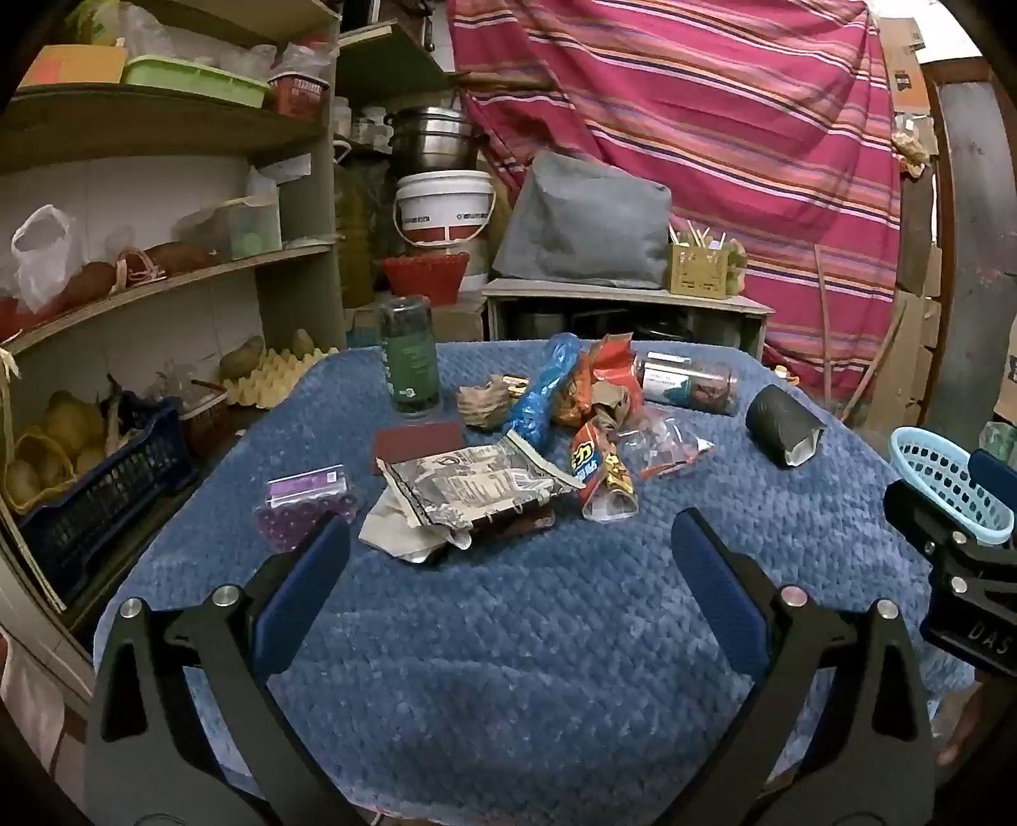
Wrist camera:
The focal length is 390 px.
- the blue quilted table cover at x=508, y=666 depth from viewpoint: 7 inches.
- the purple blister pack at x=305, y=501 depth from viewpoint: 11 inches.
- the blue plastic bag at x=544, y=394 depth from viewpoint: 14 inches.
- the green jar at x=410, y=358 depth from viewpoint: 15 inches.
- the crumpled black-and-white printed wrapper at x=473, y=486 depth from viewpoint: 10 inches.
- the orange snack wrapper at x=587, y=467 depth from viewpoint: 12 inches.
